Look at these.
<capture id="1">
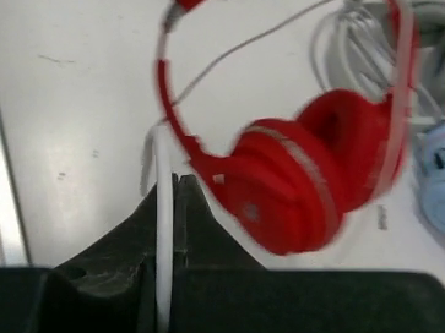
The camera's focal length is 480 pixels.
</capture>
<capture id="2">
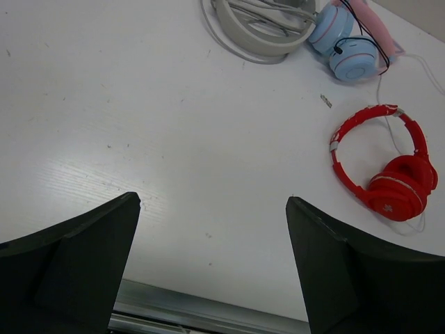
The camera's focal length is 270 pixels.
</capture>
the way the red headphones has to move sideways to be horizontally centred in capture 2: left.
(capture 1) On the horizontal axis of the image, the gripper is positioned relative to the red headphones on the left.
